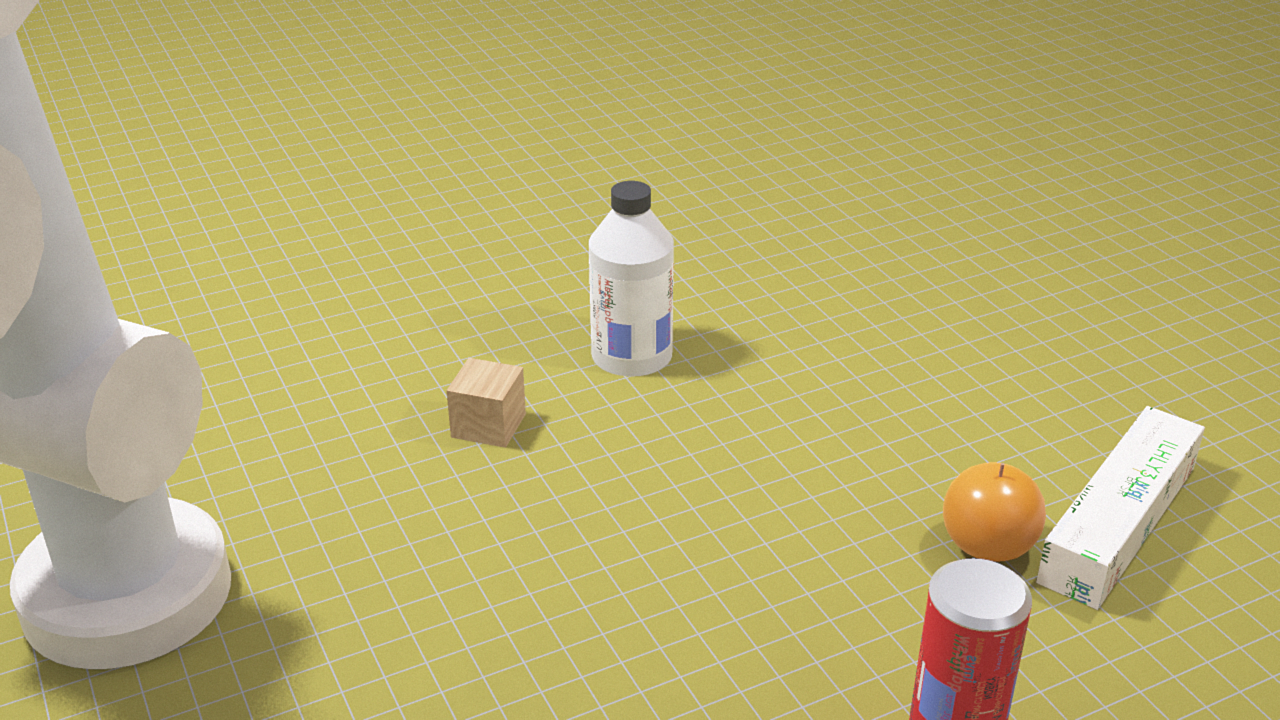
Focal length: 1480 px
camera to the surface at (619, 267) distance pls 110.1 cm
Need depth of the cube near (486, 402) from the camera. 106.4 cm
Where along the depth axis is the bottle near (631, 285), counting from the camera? 110.8 cm
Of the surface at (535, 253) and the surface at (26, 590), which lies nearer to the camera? The surface at (26, 590)
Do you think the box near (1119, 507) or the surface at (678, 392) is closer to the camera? The box near (1119, 507)
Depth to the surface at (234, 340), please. 119.8 cm
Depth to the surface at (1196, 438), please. 102.8 cm
